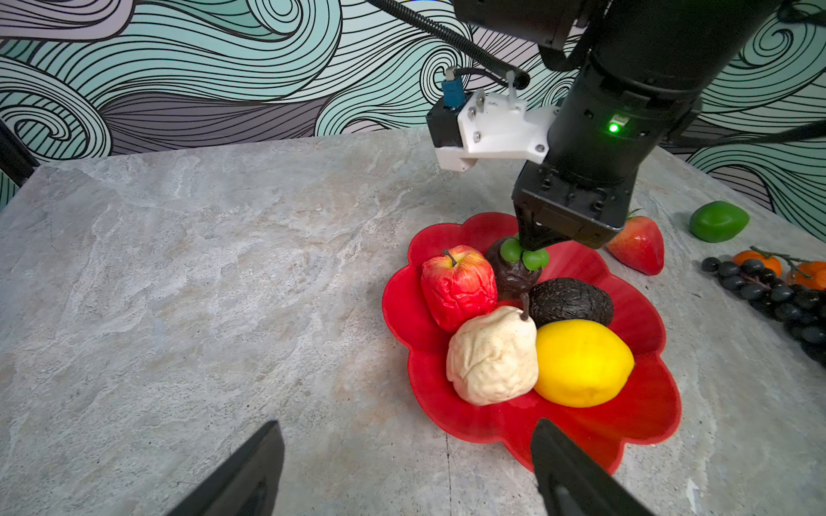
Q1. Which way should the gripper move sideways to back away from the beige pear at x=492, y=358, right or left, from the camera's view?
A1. left

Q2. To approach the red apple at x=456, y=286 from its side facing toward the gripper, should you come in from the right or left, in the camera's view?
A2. left

